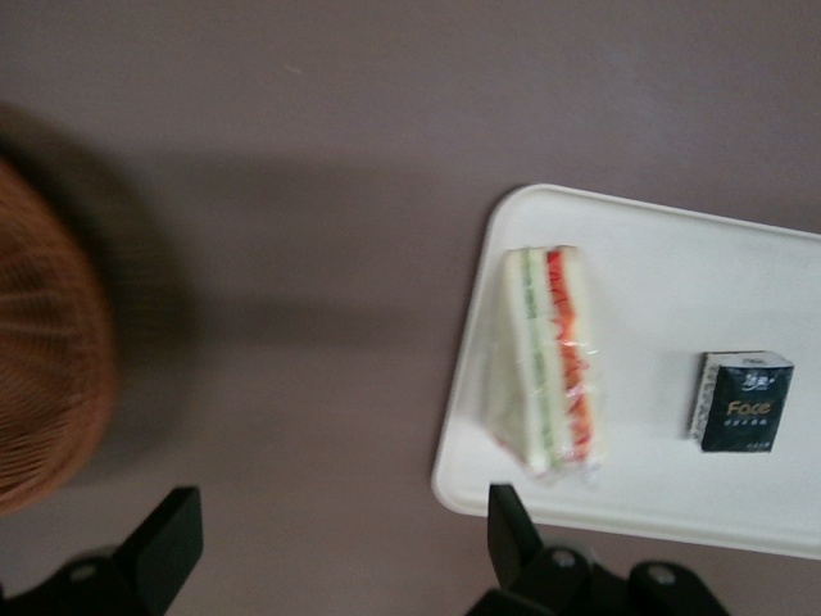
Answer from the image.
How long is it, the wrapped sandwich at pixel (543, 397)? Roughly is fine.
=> 156 mm
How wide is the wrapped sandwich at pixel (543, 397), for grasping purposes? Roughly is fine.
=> 73 mm
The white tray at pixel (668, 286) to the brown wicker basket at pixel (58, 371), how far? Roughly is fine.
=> 443 mm
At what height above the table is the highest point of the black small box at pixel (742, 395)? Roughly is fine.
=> 27 mm
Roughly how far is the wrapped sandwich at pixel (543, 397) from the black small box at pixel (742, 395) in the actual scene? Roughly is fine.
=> 154 mm
